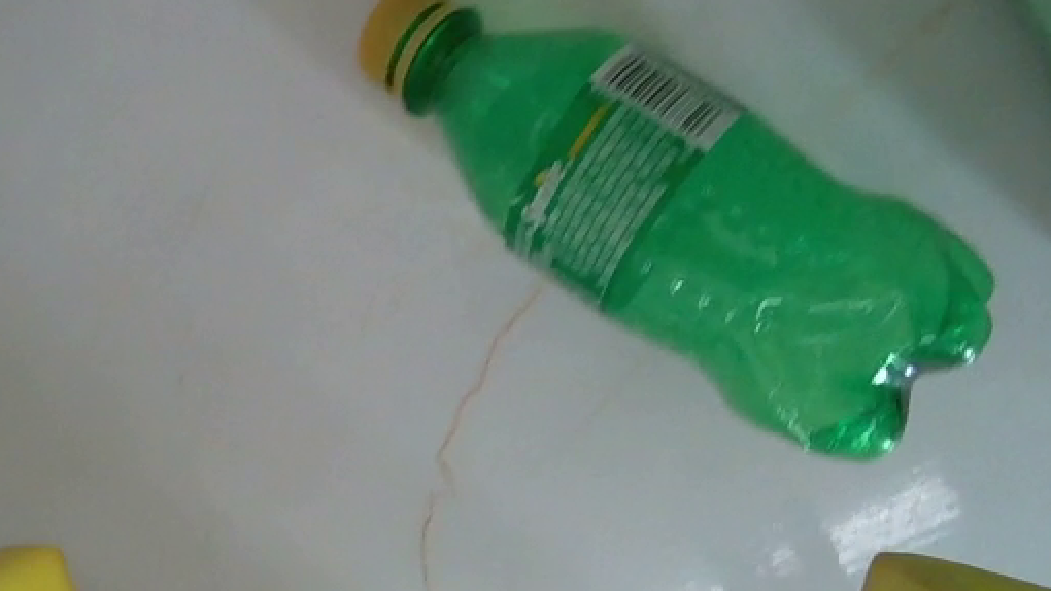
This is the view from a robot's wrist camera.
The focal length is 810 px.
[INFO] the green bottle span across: 0.056 m
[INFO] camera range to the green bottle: 0.170 m
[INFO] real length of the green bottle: 0.160 m
